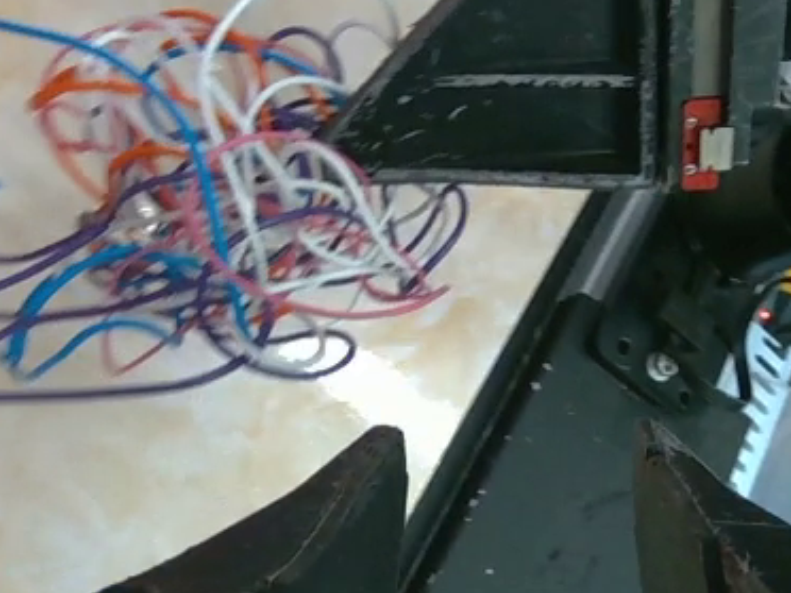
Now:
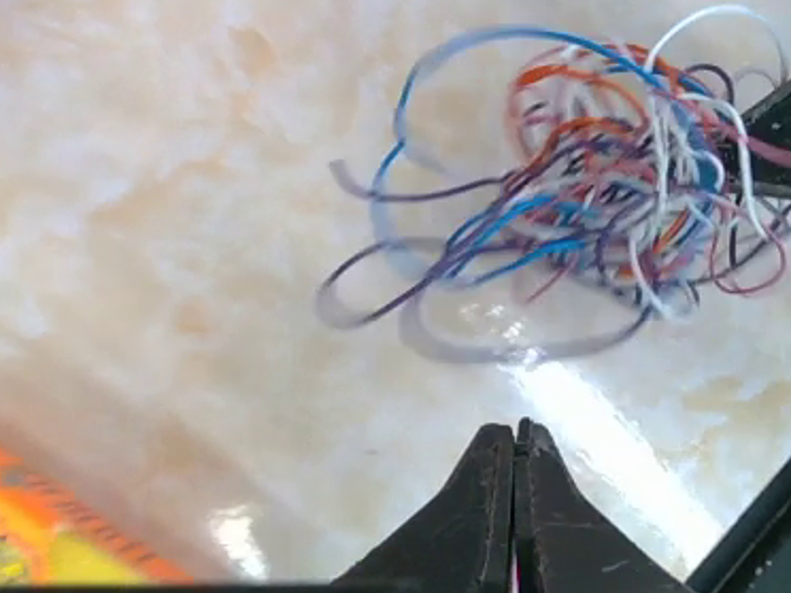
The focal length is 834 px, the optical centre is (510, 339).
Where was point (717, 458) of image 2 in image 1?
[412, 392]
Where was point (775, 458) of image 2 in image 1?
[471, 380]
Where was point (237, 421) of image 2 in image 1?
out of view
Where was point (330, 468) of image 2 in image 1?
out of view
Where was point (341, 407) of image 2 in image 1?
out of view
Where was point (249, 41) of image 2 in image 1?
out of view
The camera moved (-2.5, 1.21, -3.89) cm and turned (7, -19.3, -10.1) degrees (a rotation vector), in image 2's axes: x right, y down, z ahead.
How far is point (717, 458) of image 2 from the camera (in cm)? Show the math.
Same point in image 1: (412, 392)
Lens distortion: small
Corrected for the turn = (412, 392) rotated by (-7, 19.3, 10.1) degrees = (678, 504)
Shift in y = 504 - 458 = 46 px
Pixels from centre = 504 - 339 = 165 px
Depth = (focal length · move down - pixels from centre · move ahead) / shift = (834 · 1.21 - 165 · (-3.89)) / 46 = (1009.14 - (-641.85)) / 46 = 1650.99 / 46 = 35.9 cm
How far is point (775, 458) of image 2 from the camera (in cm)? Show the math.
Same point in image 1: (471, 380)
Lens distortion: small
Corrected for the turn = (471, 380) rotated by (-7, 19.3, 10.1) degrees = (743, 505)
Shift in y = 505 - 458 = 47 px
Pixels from centre = 505 - 339 = 166 px
Depth = (focal length · move down - pixels from centre · move ahead) / shift = (834 · 1.21 - 166 · (-3.89)) / 47 = (1009.14 - (-645.74)) / 47 = 1654.88 / 47 = 35.2 cm
